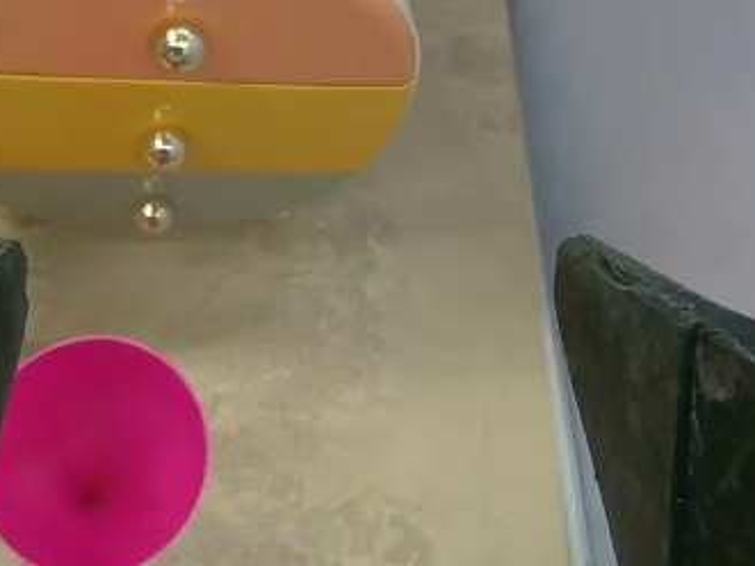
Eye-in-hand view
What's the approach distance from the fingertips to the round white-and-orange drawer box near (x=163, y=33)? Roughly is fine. 18 centimetres
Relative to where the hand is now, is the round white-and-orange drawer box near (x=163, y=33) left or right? left
